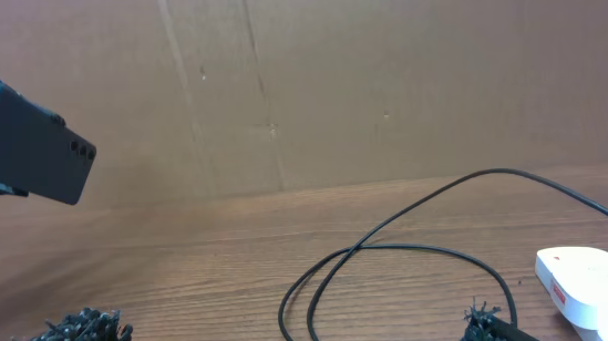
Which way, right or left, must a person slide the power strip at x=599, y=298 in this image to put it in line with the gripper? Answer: Left.
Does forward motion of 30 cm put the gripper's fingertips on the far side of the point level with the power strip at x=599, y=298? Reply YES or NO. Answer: YES.
